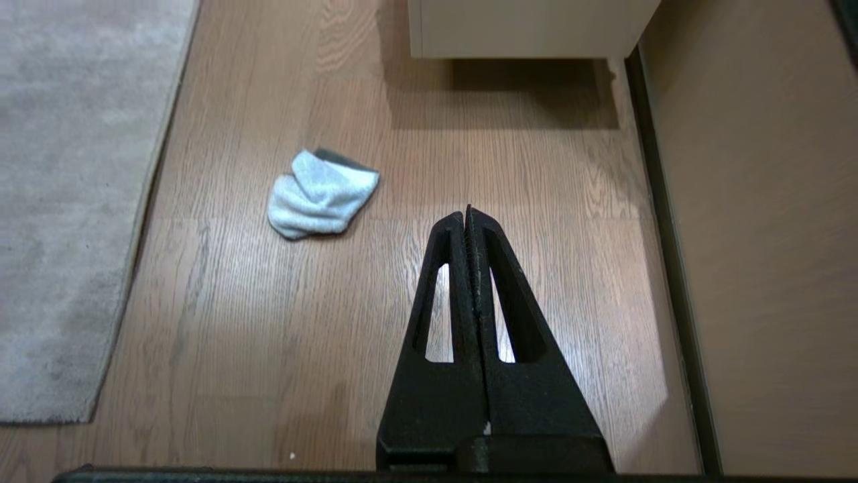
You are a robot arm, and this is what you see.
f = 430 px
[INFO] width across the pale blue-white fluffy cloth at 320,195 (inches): 5.2
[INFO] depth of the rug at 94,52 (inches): 34.6
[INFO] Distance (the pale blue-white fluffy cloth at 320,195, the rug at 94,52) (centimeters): 60.9
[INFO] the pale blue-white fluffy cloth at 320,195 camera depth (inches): 28.4
